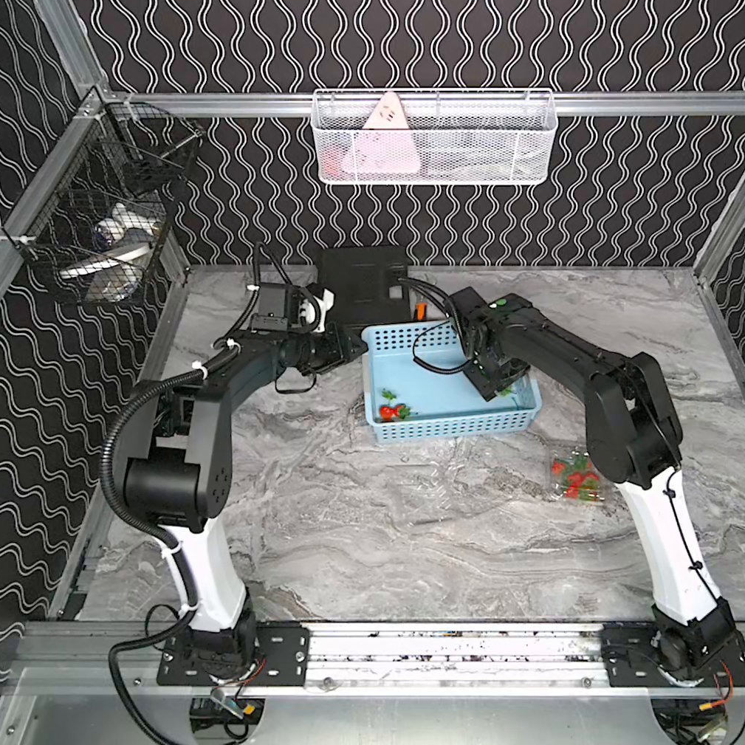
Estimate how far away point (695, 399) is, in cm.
102.2
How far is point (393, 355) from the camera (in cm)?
106.2
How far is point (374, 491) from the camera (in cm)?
91.0
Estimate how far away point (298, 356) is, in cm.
82.8
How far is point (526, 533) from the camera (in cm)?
86.8
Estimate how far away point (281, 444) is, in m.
0.964
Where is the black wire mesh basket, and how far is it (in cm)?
(97, 233), 85.1 cm
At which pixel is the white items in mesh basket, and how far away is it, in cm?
(122, 241), 87.6 cm
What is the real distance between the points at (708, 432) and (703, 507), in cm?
14.5
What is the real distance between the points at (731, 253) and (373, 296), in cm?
77.5
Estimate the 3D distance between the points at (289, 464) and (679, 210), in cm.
92.8
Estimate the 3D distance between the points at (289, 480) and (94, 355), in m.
0.403
